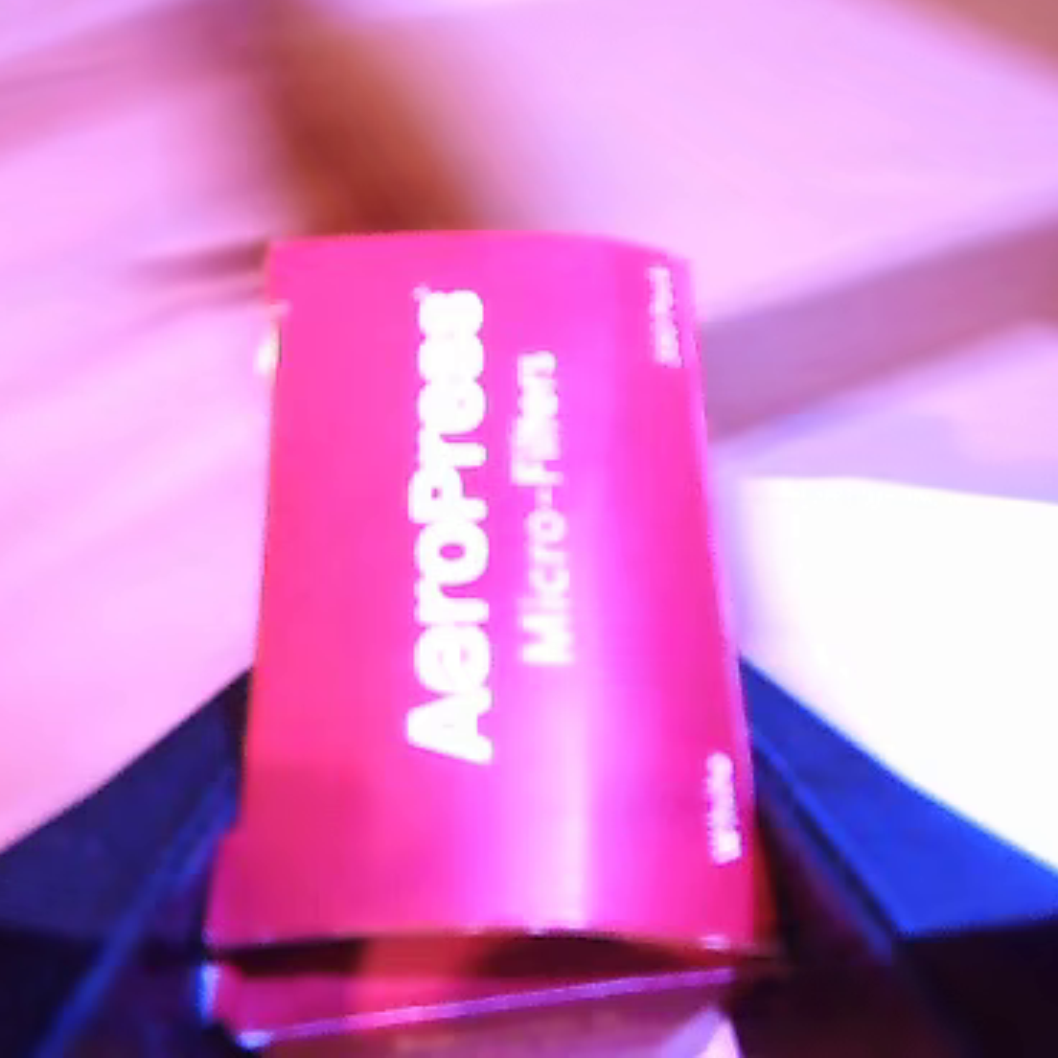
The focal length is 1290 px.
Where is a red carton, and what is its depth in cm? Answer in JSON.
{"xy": [487, 585], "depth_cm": 9.5}
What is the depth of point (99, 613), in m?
0.318
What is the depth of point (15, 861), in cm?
8.4
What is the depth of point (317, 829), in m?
0.087
